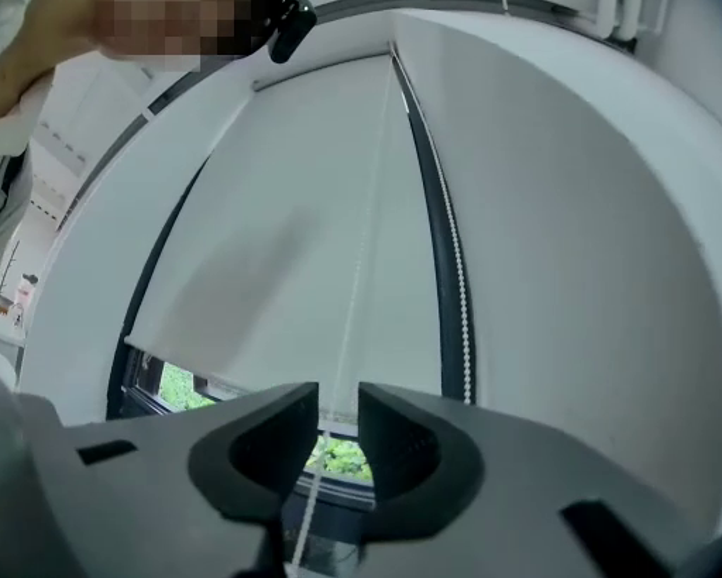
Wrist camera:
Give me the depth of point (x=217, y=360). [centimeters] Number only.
30.7
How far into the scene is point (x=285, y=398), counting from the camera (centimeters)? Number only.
8.0
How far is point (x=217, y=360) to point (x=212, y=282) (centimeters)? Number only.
15.5
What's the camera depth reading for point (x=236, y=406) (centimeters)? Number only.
6.5
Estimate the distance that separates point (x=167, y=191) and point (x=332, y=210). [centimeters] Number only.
58.5
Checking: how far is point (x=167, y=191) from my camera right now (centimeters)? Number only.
46.7
